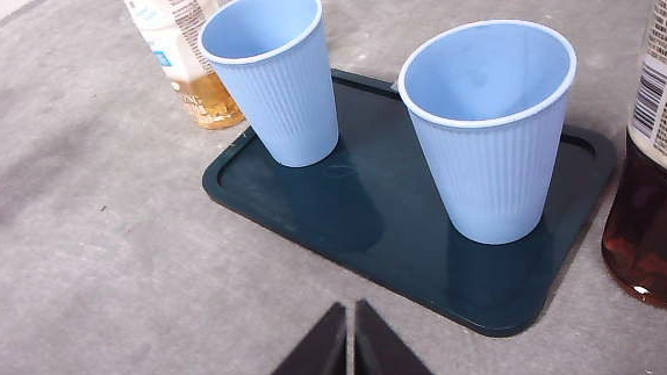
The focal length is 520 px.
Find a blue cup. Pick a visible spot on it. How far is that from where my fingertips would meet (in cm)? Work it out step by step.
Where the fingertips would meet: at (351, 319), depth ≈ 12.3 cm
Blue cup: at (293, 105), depth ≈ 34.4 cm
Forward = object depth - fingertip depth = 34.4 - 12.3 = 22.1 cm
Right of the fingertips ≈ -3.7 cm
Down from the fingertips ≈ -8.8 cm
Total distance = sqrt(forward^2 + right^2 + down^2) = sqrt(22.1^2 + (-3.7)^2 + (-8.8)^2) = 24.1 cm
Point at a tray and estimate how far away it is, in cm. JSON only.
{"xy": [363, 207], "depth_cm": 35.7}
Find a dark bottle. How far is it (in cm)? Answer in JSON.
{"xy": [657, 232], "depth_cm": 23.7}
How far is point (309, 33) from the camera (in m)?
0.315
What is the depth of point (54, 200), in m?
0.444
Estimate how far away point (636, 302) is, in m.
0.276
